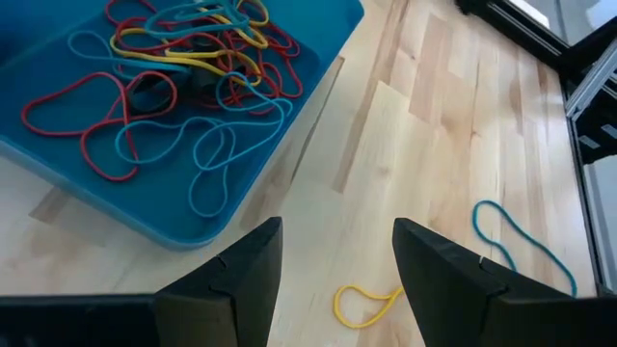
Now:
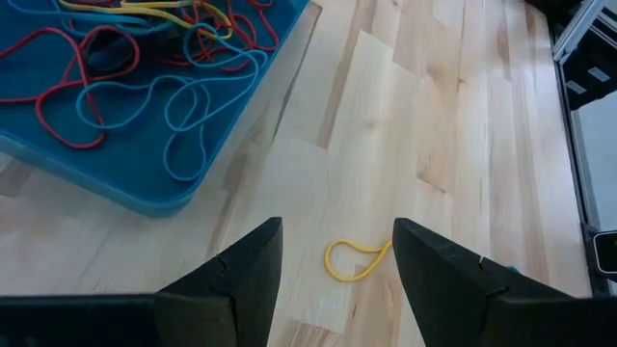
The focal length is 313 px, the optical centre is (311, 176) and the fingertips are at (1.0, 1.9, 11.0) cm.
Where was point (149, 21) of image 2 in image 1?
[189, 69]
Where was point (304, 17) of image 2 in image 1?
[330, 68]
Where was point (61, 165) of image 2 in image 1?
[93, 196]
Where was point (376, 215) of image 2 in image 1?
[386, 262]
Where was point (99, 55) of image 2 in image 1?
[142, 96]
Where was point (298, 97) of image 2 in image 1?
[317, 143]
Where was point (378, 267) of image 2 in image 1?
[386, 314]
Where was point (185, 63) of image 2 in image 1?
[216, 106]
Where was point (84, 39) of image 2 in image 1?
[131, 82]
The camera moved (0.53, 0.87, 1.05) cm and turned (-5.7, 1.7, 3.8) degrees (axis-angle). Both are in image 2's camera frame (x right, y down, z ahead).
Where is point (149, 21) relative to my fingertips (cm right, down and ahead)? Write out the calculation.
In image 1: (189, 69)
Lens distortion: small
Without the rotation = (189, 69) rotated by (5.7, -1.7, -3.8) degrees = (165, 41)
Shift in y = 41 − 21 = 20 px
Pixels from centre = 41 − 176 = -135 px
Depth = (focal length × move down − pixels from centre × move ahead) ÷ shift = (313 × 0.87 − (-135) × 1.05) ÷ 20 = (272.31 − (-141.75)) ÷ 20 = 414.06 ÷ 20 = 20.7 cm
Right of the camera ≈ -10.8 cm
Down from the camera ≈ -10.4 cm
Offset = (right, down, depth) − fingertips = (-10.8, -10.4, 20.7) − (1.0, 1.9, 11.0) = (-11.8, -12.3, 9.7) cm
Is that point where the fingertips would close? no
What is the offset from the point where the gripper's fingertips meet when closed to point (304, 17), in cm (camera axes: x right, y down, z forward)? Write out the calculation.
In image 1: (330, 68)
Lens distortion: small
Without the rotation = (330, 68) rotated by (5.7, -1.7, -3.8) degrees = (313, 31)
Shift in y = 31 − 17 = 14 px
Pixels from centre = 31 − 176 = -145 px
Depth = (focal length × move down − pixels from centre × move ahead) ÷ shift = (313 × 0.87 − (-145) × 1.05) ÷ 14 = (272.31 − (-152.25)) ÷ 14 = 424.56 ÷ 14 = 30.3 cm
Right of the camera = (x − centre x) × depth ÷ focal length = (304 − 311) × 30.3 ÷ 313 = -0.7 cm
Down from the camera = (y − centre y) × depth ÷ focal length = (17 − 176) × 30.3 ÷ 313 = -15.4 cm
Offset = (right, down, depth) − fingertips = (-0.7, -15.4, 30.3) − (1.0, 1.9, 11.0) = (-1.7, -17.3, 19.3) cm
Is that point where the fingertips would close? no
